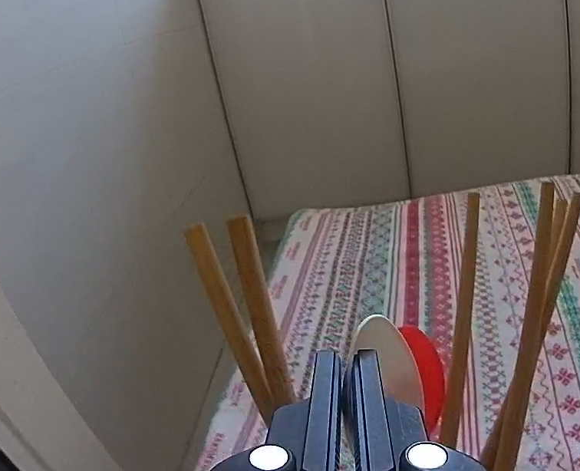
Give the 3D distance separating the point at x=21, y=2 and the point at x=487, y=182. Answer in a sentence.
The actual distance between the point at x=21, y=2 and the point at x=487, y=182 is close to 1021 mm.
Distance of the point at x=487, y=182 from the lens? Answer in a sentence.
The photo places the point at x=487, y=182 at a depth of 1065 mm.
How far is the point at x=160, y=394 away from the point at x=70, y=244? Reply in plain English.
Straight-line distance, the point at x=160, y=394 to the point at x=70, y=244: 285 mm.
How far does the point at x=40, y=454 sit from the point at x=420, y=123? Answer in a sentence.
The 3D distance between the point at x=420, y=123 and the point at x=40, y=454 comes to 973 mm.
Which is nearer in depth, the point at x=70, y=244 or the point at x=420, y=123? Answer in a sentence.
Comparing the point at x=70, y=244 and the point at x=420, y=123, the smaller distance from the camera belongs to the point at x=70, y=244.
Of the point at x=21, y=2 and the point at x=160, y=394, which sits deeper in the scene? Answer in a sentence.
Between the point at x=21, y=2 and the point at x=160, y=394, the more distant from the lens is the point at x=160, y=394.
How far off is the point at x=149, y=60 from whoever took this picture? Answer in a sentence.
The camera sees the point at x=149, y=60 at a depth of 760 mm.
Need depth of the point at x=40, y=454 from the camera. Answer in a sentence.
By my estimate, the point at x=40, y=454 is 281 mm from the camera.
